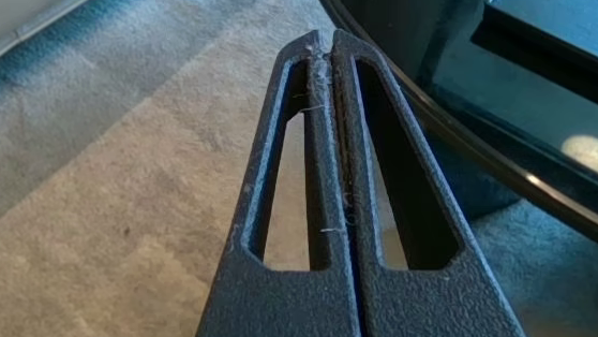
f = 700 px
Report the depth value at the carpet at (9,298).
85.0cm.
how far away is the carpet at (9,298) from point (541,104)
65.7cm.
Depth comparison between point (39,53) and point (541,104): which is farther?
Point (39,53).
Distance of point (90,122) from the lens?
105.1cm.
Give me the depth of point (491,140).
48.8cm.
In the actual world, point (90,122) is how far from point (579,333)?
73.1cm.
